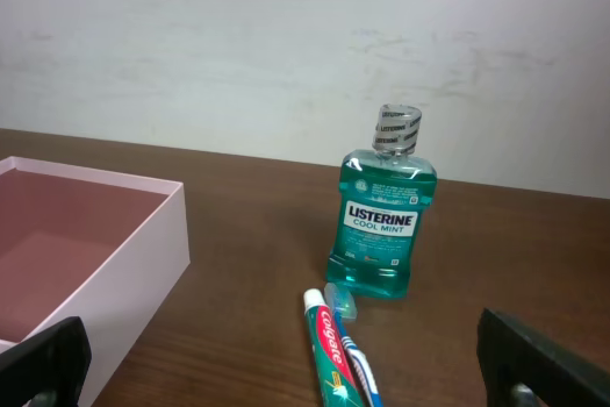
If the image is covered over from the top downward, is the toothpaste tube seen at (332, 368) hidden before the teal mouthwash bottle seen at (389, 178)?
No
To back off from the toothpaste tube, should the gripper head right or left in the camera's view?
Left
